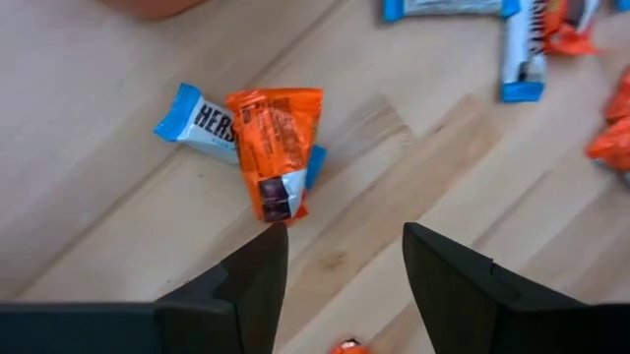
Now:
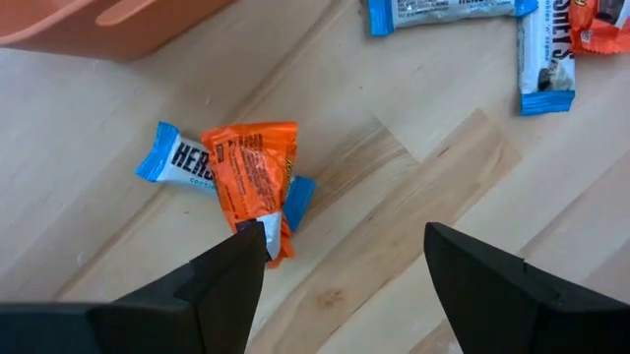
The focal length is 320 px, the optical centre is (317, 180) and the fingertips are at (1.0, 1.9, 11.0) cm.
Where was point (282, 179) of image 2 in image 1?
[309, 139]
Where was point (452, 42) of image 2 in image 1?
[449, 33]
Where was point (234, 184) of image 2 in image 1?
[260, 144]
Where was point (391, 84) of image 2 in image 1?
[396, 66]
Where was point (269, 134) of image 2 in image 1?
[296, 98]
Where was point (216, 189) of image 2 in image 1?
[237, 150]
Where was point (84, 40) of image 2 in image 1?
out of view
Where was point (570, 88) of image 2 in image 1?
[541, 81]
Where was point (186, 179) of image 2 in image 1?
[208, 139]
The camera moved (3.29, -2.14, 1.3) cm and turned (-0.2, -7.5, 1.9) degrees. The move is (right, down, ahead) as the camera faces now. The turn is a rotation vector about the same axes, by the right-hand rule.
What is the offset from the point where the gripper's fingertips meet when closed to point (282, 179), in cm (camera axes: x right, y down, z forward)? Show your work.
Same point in image 1: (309, 139)
Lens distortion: small
Without the rotation = (309, 139) rotated by (0.2, 7.5, -1.9) degrees = (350, 137)
Disparity in x = 350 - 282 = 68 px
Pixels from centre = 350 - 317 = 33 px
Depth = (focal length * move right - pixels from centre * move ahead) / disparity = (320 * 3.29 - 33 * 1.3) / 68 = (1052.8 - 42.9) / 68 = 1009.9 / 68 = 14.9 cm
Right of the camera = (x - centre x) * depth / focal length = (282 - 317) * 14.9 / 320 = -1.6 cm
Down from the camera = (y - centre y) * depth / focal length = (179 - 180) * 14.9 / 320 = 0.0 cm
Offset = (right, down, depth) - fingertips = (-1.6, 0.0, 14.9) - (1.0, 1.9, 11.0) = (-2.6, -1.9, 3.9) cm
If I closed now, would that point be between the fingertips? no
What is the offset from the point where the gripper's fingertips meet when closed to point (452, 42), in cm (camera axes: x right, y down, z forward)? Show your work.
Same point in image 1: (449, 33)
Lens distortion: small
Without the rotation = (449, 33) rotated by (0.2, 7.5, -1.9) degrees = (496, 17)
Disparity in x = 496 - 452 = 44 px
Pixels from centre = 496 - 317 = 179 px
Depth = (focal length * move right - pixels from centre * move ahead) / disparity = (320 * 3.29 - 179 * 1.3) / 44 = (1052.8 - 232.7) / 44 = 820.1 / 44 = 18.6 cm
Right of the camera = (x - centre x) * depth / focal length = (452 - 317) * 18.6 / 320 = 7.8 cm
Down from the camera = (y - centre y) * depth / focal length = (42 - 180) * 18.6 / 320 = -8.0 cm
Offset = (right, down, depth) - fingertips = (7.8, -8.0, 18.6) - (1.0, 1.9, 11.0) = (6.8, -9.9, 7.6) cm
If I closed now, would that point be between the fingertips? no
